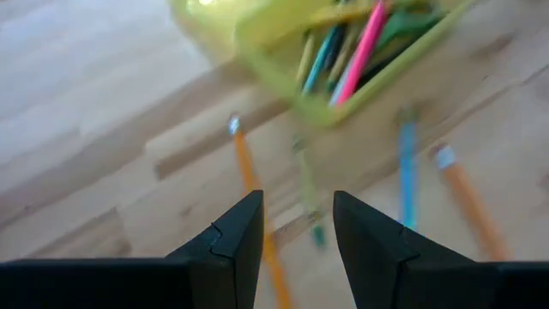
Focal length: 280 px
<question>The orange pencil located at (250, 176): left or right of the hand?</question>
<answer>left</answer>
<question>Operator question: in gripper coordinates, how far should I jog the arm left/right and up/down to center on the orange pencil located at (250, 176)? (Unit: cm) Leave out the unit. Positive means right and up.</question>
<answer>(-3.2, -3.7)</answer>
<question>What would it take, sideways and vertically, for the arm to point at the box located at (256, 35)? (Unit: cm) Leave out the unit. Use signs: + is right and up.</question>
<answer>(-3.2, +7.5)</answer>
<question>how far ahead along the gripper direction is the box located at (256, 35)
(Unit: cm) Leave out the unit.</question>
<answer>22.0</answer>
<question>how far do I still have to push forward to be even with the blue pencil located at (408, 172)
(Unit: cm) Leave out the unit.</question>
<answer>10.5</answer>
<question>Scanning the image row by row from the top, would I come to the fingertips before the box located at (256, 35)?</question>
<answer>no</answer>
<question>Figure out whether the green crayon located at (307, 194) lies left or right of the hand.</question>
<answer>right</answer>
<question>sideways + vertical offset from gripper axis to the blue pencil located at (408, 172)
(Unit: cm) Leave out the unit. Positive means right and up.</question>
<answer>(+9.4, -3.1)</answer>
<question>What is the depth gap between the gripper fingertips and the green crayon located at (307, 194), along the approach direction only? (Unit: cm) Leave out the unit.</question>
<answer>9.8</answer>
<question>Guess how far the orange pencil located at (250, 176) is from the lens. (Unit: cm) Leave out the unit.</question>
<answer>22.7</answer>
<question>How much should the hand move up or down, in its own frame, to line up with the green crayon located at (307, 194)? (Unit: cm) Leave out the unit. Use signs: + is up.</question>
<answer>-4.7</answer>
